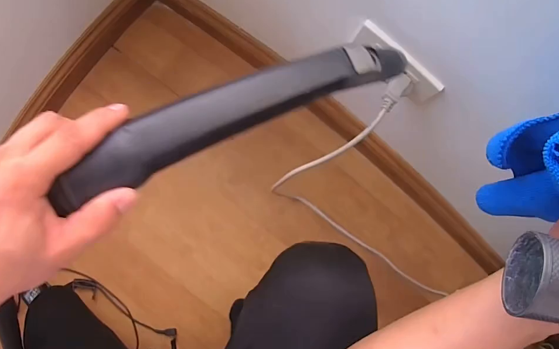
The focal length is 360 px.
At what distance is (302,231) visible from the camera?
72.5cm

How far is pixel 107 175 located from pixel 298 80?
14.1cm

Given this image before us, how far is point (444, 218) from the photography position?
68.5cm

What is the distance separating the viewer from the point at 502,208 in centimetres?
26.2

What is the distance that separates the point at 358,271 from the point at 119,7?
26.67 inches

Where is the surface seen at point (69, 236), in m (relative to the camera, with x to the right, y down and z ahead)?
(-0.122, 0.034, 0.183)

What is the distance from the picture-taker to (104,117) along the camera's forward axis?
0.642 feet

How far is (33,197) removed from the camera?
16.0 centimetres

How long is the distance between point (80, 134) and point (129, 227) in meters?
0.54

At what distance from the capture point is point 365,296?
0.37 m

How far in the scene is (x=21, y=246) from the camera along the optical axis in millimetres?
155

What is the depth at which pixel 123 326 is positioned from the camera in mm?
646

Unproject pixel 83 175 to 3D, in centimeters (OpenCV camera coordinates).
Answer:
(-11.6, -0.1, 19.2)

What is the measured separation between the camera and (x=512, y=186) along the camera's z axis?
24.2 centimetres

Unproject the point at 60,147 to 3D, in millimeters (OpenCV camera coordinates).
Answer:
(-120, -17, 173)
